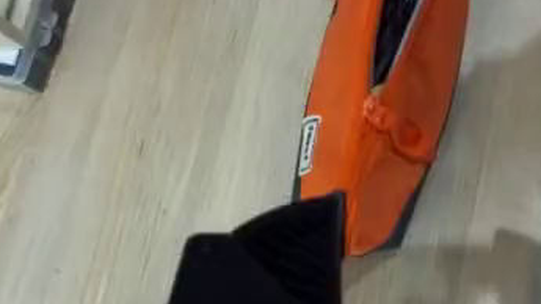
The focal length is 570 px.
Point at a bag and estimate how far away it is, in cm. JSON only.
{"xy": [399, 80], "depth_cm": 31.2}
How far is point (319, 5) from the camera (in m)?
0.43
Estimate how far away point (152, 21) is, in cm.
43.0
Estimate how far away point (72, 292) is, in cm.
39.4
